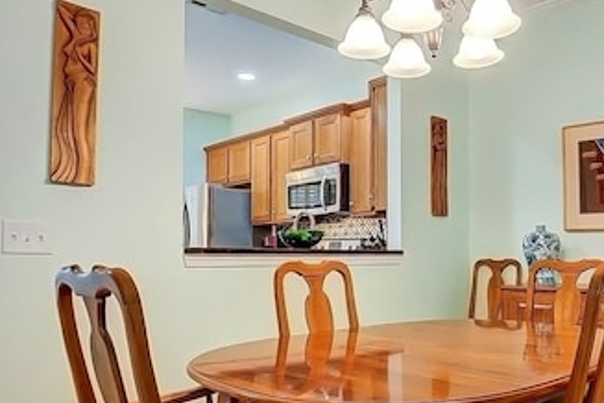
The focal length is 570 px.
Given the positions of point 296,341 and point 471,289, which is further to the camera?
point 471,289

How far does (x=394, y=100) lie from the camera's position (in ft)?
12.5

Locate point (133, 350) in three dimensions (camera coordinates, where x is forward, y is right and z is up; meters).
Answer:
(0.99, -0.27, -0.25)

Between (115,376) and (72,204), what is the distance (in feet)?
5.13

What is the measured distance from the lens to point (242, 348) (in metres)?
1.82

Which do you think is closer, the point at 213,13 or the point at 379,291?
the point at 379,291

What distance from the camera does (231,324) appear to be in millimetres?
2896

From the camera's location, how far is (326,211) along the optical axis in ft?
16.0

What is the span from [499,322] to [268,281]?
1.26 m

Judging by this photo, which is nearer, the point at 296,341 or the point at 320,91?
the point at 296,341

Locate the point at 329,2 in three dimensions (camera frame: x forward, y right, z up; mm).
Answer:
(3460, 183, 1145)

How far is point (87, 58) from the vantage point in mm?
2554

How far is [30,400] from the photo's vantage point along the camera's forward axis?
2335 mm

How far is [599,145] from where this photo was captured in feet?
11.3

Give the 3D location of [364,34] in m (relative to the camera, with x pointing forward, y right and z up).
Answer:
(2.08, 0.23, 0.59)

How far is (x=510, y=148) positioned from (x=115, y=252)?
2.73m

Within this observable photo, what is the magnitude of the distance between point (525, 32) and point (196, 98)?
11.7ft

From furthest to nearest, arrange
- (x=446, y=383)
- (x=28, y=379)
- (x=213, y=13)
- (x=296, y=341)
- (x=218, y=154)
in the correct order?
(x=218, y=154) → (x=213, y=13) → (x=28, y=379) → (x=296, y=341) → (x=446, y=383)

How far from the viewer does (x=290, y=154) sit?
5.54 metres

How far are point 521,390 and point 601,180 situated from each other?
270 cm

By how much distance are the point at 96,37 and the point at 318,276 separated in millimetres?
1343

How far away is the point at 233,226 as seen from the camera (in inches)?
214

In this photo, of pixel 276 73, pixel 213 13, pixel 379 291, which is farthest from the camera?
pixel 276 73
